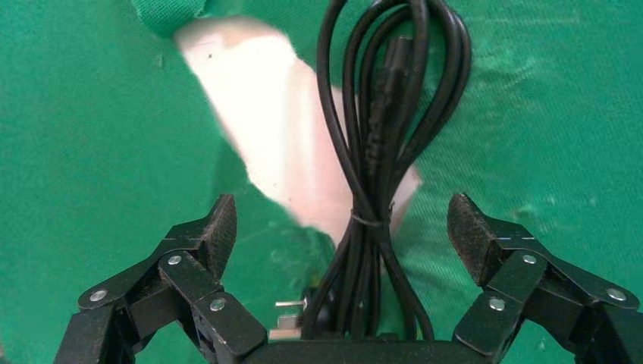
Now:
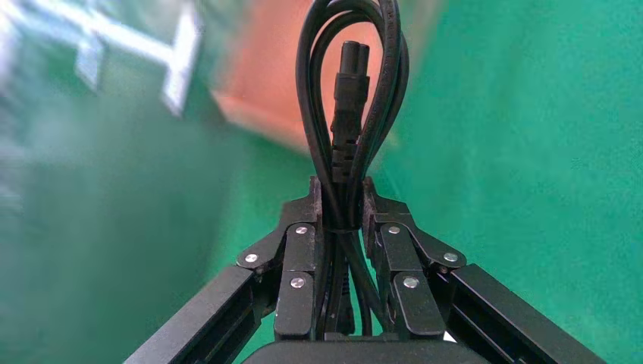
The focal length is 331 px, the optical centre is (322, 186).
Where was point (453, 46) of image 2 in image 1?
out of view
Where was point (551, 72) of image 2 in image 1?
out of view
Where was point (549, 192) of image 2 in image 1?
out of view
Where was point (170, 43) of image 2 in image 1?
out of view
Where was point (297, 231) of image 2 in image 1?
on the gripper
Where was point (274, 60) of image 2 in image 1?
out of view
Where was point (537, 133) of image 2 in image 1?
out of view
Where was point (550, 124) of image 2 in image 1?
out of view
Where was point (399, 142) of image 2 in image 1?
out of view
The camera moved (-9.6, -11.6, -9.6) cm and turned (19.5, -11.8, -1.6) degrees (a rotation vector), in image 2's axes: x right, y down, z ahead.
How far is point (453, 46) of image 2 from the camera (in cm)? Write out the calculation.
In image 1: out of view, so can't triangulate
Depth ≈ 29.7 cm
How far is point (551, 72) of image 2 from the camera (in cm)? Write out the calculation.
In image 1: out of view, so can't triangulate
Depth ≈ 26.2 cm
